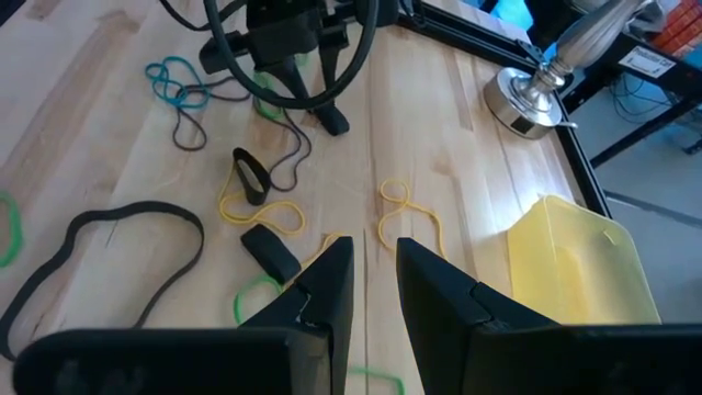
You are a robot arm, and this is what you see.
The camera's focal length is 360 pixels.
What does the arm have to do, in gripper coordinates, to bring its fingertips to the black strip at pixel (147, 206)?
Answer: left by 17.3 cm, then down by 5.3 cm, then forward by 16.8 cm
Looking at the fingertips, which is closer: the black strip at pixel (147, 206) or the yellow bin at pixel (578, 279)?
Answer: the black strip
